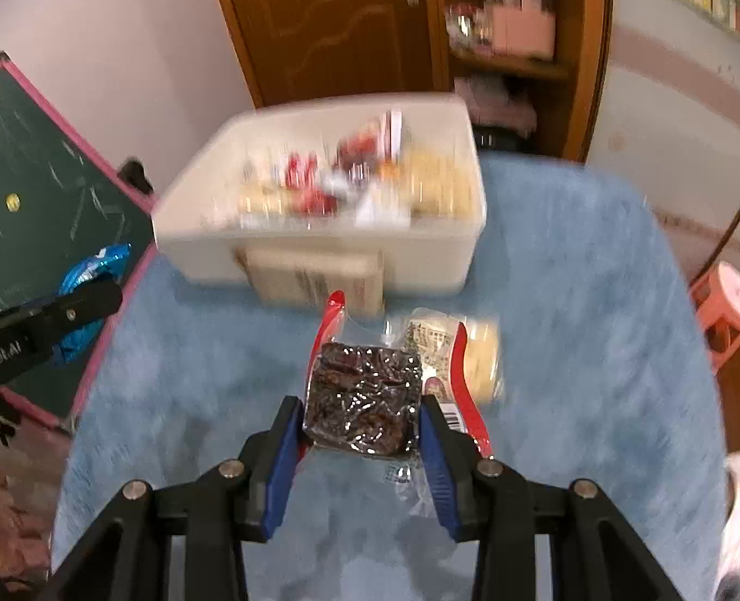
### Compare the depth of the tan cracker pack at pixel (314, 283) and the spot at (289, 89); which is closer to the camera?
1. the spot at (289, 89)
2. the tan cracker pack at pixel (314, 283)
2.

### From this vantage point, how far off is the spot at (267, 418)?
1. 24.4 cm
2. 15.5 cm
1.

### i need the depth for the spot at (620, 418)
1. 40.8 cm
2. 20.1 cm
2.

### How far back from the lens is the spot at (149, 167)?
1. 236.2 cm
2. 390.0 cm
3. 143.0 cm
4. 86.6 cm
4.

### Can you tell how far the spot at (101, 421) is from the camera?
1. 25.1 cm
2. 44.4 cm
1.

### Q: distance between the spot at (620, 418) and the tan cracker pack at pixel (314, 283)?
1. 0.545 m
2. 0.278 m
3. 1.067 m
2.

